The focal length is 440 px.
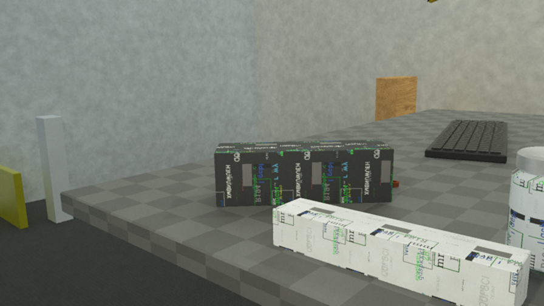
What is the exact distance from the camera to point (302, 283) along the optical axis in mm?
351

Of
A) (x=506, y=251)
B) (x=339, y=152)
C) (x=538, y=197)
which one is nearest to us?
(x=506, y=251)

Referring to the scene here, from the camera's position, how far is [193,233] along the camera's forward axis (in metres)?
0.46

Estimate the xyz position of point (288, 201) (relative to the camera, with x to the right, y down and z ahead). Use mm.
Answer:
(20, 59, 541)

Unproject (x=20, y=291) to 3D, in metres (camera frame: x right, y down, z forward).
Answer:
(-1.024, 0.563, 1.803)

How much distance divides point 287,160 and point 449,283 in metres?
0.26

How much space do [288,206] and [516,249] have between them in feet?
0.63

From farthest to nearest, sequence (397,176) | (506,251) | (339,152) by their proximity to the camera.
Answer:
(397,176) > (339,152) > (506,251)

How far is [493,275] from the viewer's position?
0.29m

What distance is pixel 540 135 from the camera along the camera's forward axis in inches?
38.86

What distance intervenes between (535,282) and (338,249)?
15.3 centimetres

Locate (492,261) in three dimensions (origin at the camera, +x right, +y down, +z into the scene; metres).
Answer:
(0.150, 0.074, 0.300)

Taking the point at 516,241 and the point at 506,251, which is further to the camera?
the point at 516,241

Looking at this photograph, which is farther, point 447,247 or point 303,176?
point 303,176

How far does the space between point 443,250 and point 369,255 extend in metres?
0.06

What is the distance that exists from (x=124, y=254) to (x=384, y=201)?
6.089 feet

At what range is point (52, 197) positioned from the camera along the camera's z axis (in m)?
2.54

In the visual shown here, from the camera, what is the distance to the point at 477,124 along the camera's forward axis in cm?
108.1

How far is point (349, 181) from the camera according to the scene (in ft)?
1.77

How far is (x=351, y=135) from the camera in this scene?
1.04 meters

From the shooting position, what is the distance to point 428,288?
1.070ft

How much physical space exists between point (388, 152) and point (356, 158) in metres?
0.04

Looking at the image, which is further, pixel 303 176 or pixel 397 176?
pixel 397 176
